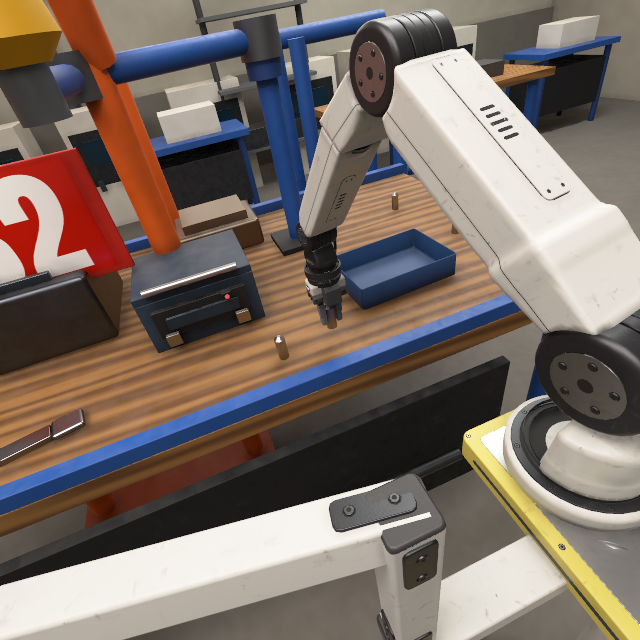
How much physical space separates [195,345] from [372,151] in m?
0.61

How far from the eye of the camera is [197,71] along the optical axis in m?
4.34

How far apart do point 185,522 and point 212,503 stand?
0.07m

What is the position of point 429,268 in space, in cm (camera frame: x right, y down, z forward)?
(25.7, -12.1, 92.5)

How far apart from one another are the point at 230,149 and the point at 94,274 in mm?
2783

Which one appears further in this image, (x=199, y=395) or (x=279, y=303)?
(x=279, y=303)

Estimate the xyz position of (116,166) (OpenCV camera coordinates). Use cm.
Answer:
(-44.1, -33.2, 85.2)

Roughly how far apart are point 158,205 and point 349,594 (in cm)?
123.8

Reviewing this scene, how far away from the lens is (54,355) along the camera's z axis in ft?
3.10

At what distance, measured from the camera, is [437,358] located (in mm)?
817

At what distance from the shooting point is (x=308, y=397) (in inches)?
29.22

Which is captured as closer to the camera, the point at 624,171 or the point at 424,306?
the point at 424,306

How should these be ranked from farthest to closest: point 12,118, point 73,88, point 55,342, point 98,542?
point 12,118 → point 55,342 → point 98,542 → point 73,88

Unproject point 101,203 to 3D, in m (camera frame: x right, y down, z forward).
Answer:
(-0.471, -0.251, 0.848)

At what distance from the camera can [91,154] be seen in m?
3.65

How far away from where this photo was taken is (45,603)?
188 millimetres

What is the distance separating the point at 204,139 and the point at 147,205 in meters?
2.58

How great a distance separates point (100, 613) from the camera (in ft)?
0.60

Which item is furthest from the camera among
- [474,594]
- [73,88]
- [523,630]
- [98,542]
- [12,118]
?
[12,118]

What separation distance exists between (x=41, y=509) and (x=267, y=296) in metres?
0.62

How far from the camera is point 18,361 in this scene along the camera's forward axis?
923 mm

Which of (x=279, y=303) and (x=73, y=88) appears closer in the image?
(x=73, y=88)

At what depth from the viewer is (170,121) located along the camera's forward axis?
10.153ft
